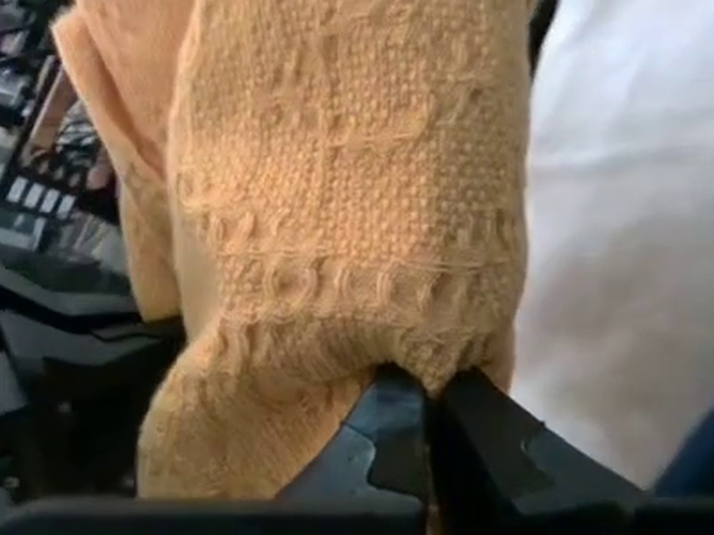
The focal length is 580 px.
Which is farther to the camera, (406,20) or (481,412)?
(406,20)

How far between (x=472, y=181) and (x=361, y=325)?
1.18 inches

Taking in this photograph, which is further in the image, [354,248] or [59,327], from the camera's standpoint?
[59,327]

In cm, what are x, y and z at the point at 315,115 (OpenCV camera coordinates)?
(-0.8, -2.8, 10.7)

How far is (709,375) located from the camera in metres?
0.185

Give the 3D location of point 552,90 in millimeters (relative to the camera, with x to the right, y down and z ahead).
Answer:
(96, -87, 280)

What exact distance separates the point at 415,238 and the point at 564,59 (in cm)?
22.9

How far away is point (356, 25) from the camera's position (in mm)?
102

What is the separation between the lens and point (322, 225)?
0.337 ft

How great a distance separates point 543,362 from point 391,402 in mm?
174

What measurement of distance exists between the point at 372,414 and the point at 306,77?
2.56 inches

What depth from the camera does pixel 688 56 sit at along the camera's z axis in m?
0.230

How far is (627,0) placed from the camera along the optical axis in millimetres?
261

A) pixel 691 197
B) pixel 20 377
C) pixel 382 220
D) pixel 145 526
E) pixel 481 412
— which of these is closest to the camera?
pixel 145 526

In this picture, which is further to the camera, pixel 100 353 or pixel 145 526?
pixel 100 353

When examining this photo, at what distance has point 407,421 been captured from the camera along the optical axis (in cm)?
7.1

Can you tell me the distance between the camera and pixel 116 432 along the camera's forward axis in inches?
6.72

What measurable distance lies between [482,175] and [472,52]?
0.021 m

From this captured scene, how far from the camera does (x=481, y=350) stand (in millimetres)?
93

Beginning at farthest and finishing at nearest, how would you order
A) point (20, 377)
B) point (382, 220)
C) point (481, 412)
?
point (20, 377), point (382, 220), point (481, 412)

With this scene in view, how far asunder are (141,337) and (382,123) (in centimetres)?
11.1

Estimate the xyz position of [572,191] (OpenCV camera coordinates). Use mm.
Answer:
(95, -34, 252)

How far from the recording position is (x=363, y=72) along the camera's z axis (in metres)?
0.102
